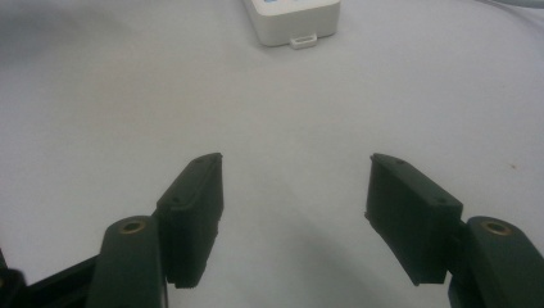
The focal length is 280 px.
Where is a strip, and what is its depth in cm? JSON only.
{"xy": [293, 20], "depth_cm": 21.8}
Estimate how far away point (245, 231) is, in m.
0.139
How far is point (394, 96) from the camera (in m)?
0.190
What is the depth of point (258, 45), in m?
0.234
